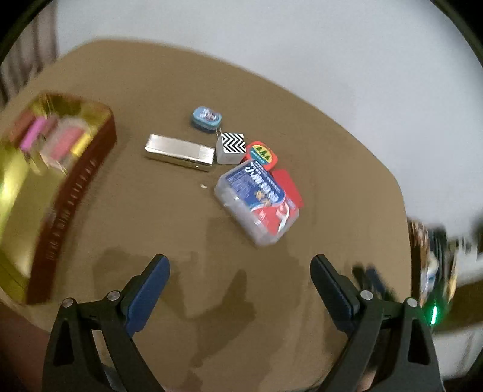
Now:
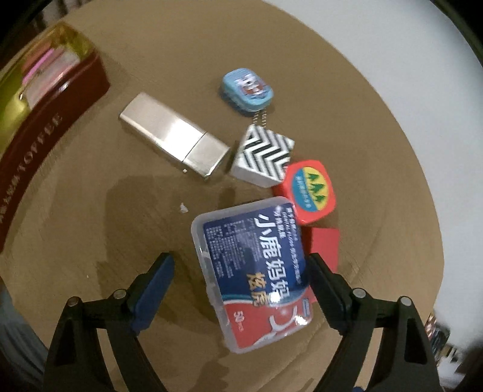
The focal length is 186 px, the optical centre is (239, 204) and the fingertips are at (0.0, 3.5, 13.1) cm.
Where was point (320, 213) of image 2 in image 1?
[271, 163]
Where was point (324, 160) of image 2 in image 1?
[260, 139]
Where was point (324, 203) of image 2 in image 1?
[270, 159]
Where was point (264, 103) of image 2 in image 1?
[219, 123]
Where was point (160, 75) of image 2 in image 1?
[150, 123]
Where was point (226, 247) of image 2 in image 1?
[239, 184]
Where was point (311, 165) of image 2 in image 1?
[255, 144]
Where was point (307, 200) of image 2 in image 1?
[261, 160]
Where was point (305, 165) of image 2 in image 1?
[252, 144]
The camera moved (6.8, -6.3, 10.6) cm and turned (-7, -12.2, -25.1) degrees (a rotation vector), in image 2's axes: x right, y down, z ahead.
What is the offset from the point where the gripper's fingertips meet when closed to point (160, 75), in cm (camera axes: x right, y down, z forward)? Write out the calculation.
Match in image 1: (150, 123)
Lens distortion: too large to triangulate
Depth ≈ 14.5 cm
Right of the camera ≈ -8.2 cm
Down from the camera ≈ -13.4 cm
Offset = (right, down, depth) - fingertips = (-8.2, -13.4, 14.5) - (0.0, 3.5, 13.1) = (-8.2, -16.9, 1.4) cm
Between the fingers? no
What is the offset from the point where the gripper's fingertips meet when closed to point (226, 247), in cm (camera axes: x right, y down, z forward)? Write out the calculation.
Match in image 1: (239, 184)
Lens distortion: small
Without the rotation = (239, 184) rotated by (7, 12.2, 25.1) degrees = (292, 171)
Disparity in y = 171 - 247 = -76 px
Pixels from centre = 171 - 204 = -33 px
Depth = (focal length · move down - pixels from centre · move ahead) / disparity = (186 · (-6.3) - (-33) · 10.6) / (-76) = (-1171.8 - (-349.8)) / (-76) = -822 / (-76) = 10.8 cm
Right of the camera = (x - centre x) · depth / focal length = (226 - 239) · 10.8 / 186 = -0.8 cm
Down from the camera = (y - centre y) · depth / focal length = (247 - 204) · 10.8 / 186 = 2.5 cm
Offset = (right, down, depth) - fingertips = (-0.8, 2.5, 10.8) - (0.0, 3.5, 13.1) = (-0.8, -1.0, -2.3) cm
Between the fingers? maybe
